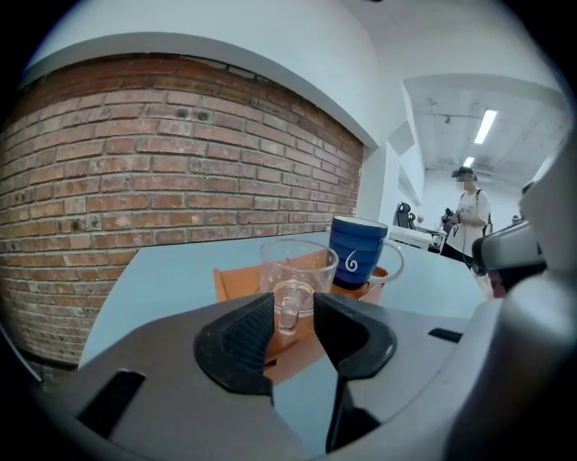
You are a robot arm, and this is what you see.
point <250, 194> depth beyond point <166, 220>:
15.3 centimeters
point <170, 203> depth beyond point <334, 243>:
17.8 centimeters
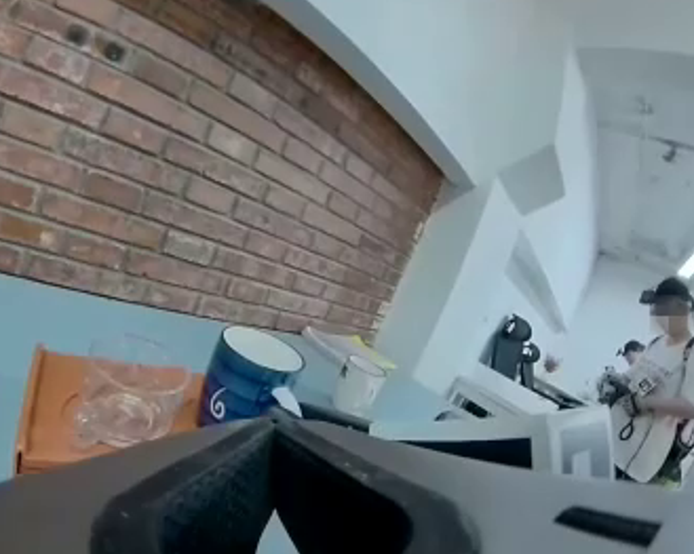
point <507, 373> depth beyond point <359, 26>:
189.1 centimeters
